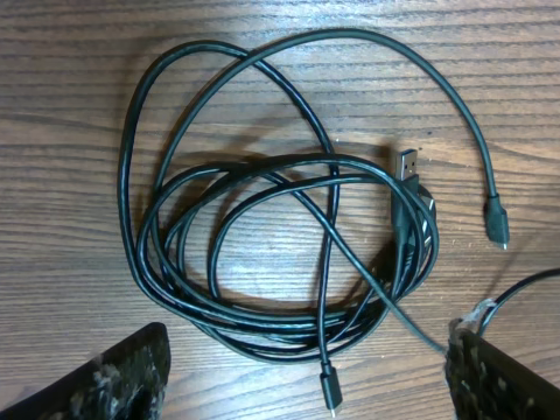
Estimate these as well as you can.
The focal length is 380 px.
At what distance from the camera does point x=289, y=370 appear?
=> around 26.2cm
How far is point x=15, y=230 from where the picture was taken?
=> around 19.4cm
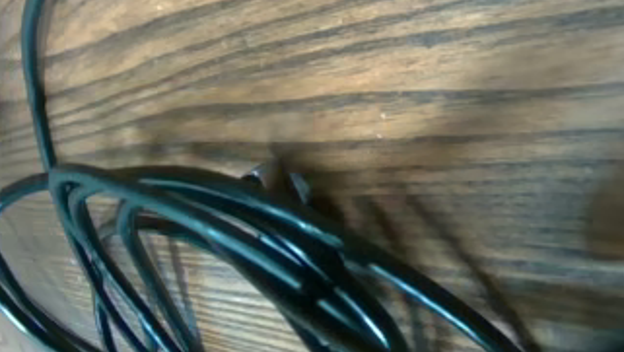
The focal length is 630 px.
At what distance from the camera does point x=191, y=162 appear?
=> around 16.7cm
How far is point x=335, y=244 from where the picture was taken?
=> around 12.6cm
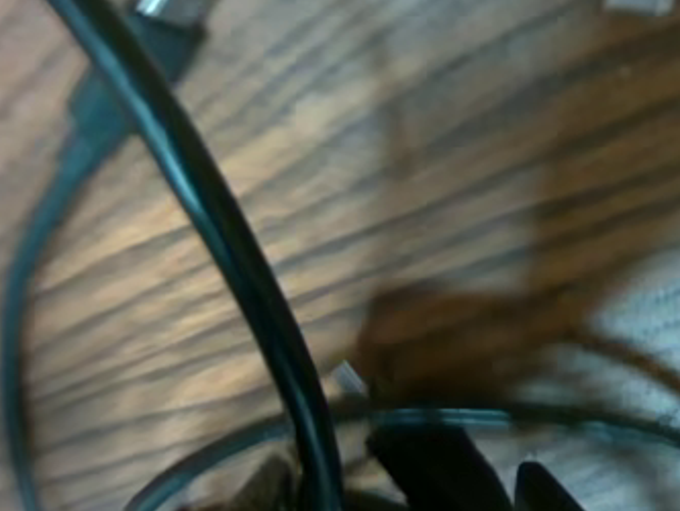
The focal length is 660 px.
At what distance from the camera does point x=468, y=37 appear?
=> around 9.3cm
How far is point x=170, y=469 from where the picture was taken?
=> around 16.0cm
